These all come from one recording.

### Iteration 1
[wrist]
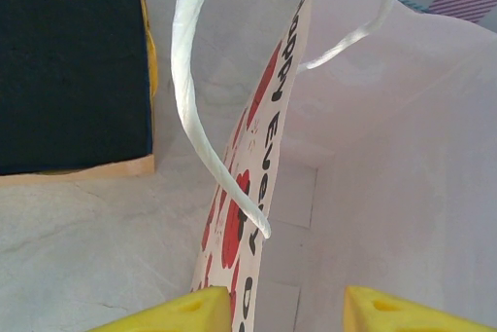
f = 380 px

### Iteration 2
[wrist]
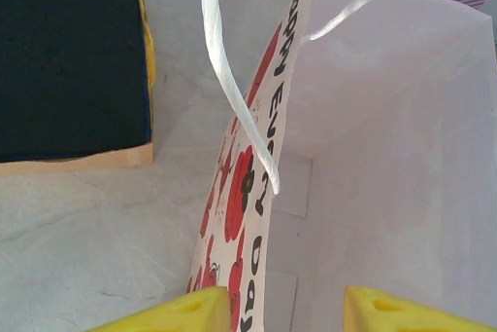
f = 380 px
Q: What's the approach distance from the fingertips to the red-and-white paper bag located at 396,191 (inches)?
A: 6.5in
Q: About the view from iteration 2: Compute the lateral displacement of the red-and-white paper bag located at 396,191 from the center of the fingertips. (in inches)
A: right 3.1in

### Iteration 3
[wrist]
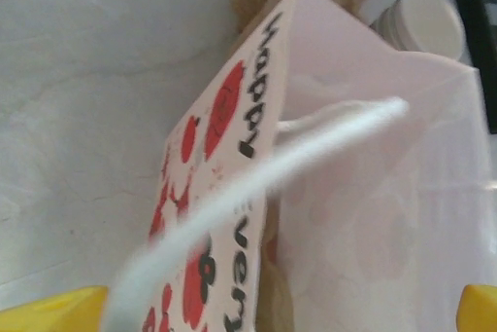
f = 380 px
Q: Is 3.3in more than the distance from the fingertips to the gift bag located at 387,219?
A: no

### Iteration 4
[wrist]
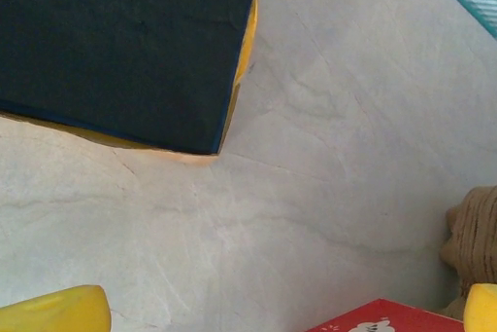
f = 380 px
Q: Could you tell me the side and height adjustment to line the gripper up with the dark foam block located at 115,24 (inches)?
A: left 4.8in, then up 1.6in

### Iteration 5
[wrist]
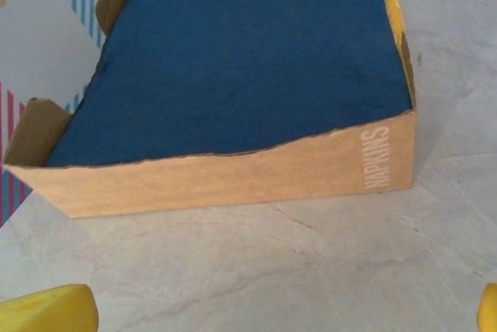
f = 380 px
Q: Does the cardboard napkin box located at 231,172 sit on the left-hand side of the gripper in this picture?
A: yes
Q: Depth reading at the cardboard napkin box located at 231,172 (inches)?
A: 7.0in
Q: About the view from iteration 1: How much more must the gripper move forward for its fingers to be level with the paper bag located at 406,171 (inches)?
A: 6.6in
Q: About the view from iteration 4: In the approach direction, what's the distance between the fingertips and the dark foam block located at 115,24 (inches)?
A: 8.7in
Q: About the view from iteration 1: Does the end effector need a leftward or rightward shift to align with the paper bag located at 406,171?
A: right
